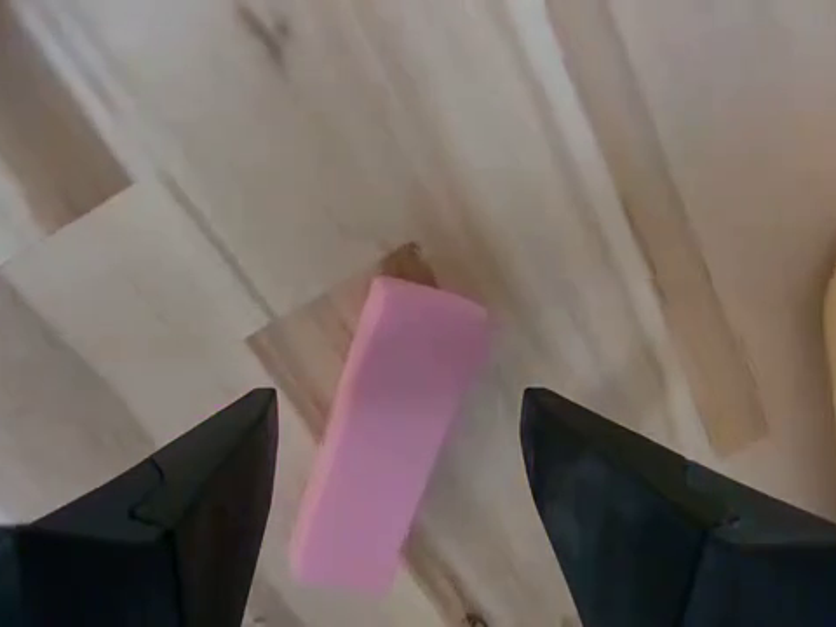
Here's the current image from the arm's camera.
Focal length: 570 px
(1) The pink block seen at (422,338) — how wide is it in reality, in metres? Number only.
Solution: 0.025
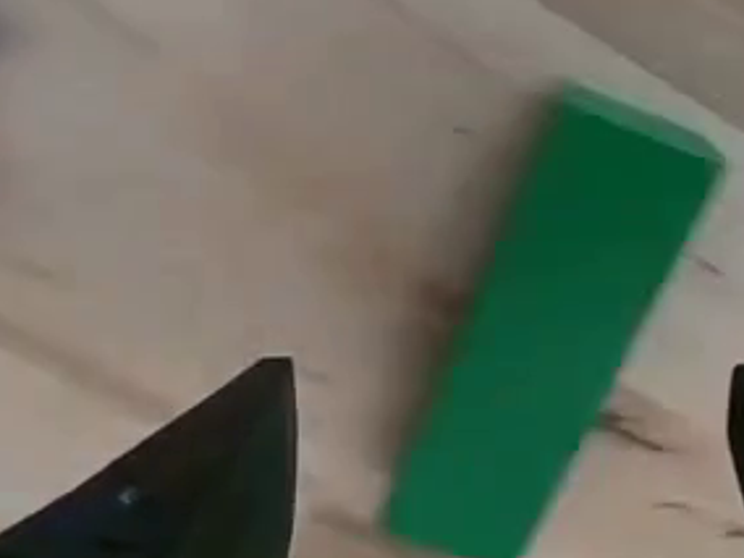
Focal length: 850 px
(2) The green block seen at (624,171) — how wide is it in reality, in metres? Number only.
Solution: 0.023
